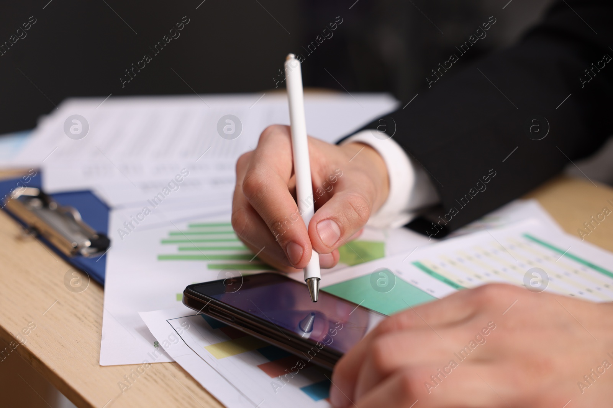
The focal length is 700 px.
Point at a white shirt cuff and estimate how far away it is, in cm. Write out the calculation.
Location: (400, 182)
Endpoints: (374, 129), (412, 219)
Apparent span = √((412 − 374)² + (219 − 129)²) = 98 px
Real span ≈ 6.4 cm
Depth = focal length × real span / apparent span = 700 × 6.4 / 98 = 45.7 cm
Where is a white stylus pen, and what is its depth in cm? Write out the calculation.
Location: (302, 162)
Endpoints: (290, 54), (314, 299)
Apparent span = √((314 − 290)² + (299 − 54)²) = 246 px
Real span ≈ 13.6 cm
Depth = focal length × real span / apparent span = 700 × 13.6 / 246 = 38.7 cm
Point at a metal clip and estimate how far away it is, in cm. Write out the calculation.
Location: (56, 223)
Endpoints: (10, 194), (104, 252)
Apparent span = √((104 − 10)² + (252 − 194)²) = 110 px
Real span ≈ 7.0 cm
Depth = focal length × real span / apparent span = 700 × 7.0 / 110 = 44.5 cm
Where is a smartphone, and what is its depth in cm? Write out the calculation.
Location: (284, 314)
Endpoints: (185, 288), (365, 334)
Apparent span = √((365 − 185)² + (334 − 288)²) = 186 px
Real span ≈ 9.1 cm
Depth = focal length × real span / apparent span = 700 × 9.1 / 186 = 34.2 cm
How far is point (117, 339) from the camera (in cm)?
34.3
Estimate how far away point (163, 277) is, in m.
0.398
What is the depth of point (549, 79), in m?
0.525
